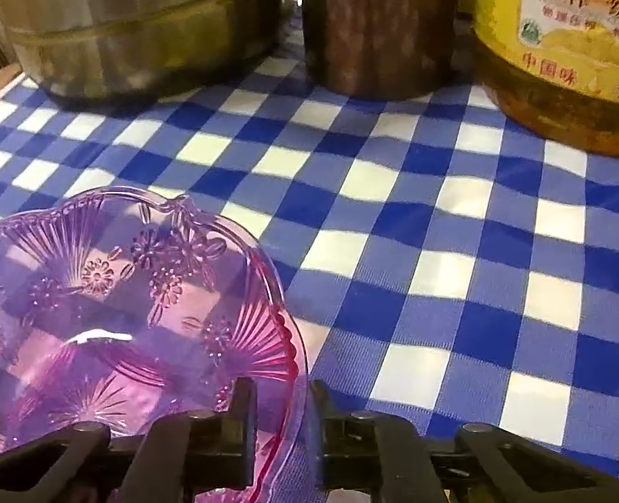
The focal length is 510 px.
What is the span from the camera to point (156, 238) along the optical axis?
208mm

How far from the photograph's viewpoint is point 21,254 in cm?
20.3

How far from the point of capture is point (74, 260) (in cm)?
20.9

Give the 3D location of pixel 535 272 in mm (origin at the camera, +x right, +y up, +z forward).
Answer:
(109, -10, 233)

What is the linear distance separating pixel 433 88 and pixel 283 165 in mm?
130

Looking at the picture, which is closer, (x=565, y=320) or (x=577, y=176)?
(x=565, y=320)

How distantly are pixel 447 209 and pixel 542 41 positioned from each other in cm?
11.4

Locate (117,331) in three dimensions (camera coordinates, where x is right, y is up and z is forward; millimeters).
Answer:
(-80, -33, 203)

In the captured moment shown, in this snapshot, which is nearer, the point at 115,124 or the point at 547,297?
the point at 547,297

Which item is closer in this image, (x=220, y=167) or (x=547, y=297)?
(x=547, y=297)

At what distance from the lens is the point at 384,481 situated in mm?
71

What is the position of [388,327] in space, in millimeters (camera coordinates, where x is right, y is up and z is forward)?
(35, -34, 225)

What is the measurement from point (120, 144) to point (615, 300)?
31.7 centimetres

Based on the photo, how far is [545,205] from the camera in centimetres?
26.2

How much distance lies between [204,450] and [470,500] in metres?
0.046

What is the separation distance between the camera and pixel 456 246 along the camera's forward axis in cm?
25.1

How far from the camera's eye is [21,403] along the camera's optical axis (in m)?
0.184

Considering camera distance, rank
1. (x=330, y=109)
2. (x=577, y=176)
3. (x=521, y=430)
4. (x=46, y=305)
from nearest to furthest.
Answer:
(x=521, y=430) < (x=46, y=305) < (x=577, y=176) < (x=330, y=109)

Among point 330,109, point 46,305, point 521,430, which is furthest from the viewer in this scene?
point 330,109

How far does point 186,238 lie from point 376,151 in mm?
149

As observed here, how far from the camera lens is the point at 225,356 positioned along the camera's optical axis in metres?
0.185

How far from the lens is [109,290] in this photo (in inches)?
8.19

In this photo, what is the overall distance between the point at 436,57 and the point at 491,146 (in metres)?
0.085
